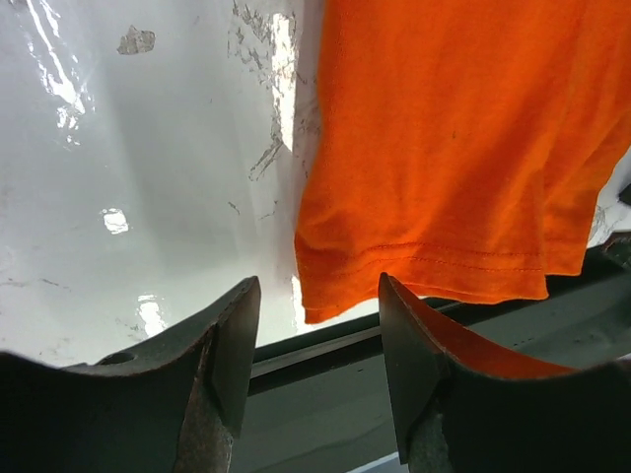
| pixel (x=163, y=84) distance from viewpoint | 120 mm. |
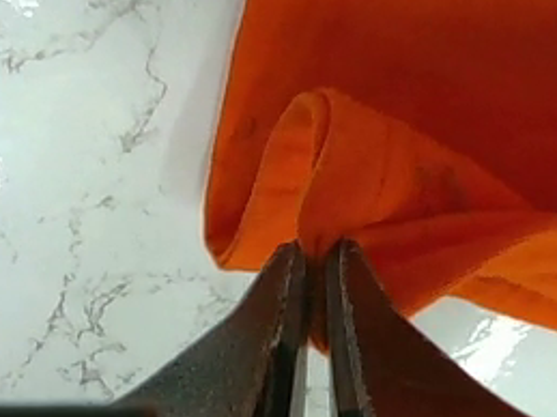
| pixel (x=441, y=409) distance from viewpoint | 77 mm. |
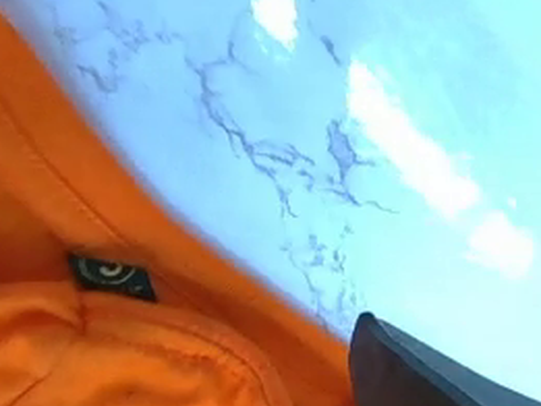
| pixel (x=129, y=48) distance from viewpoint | 169 mm. |
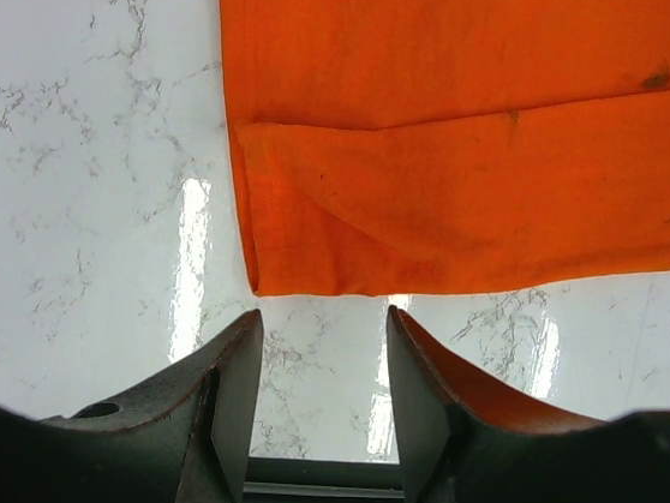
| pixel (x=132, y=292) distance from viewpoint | 286 mm. |
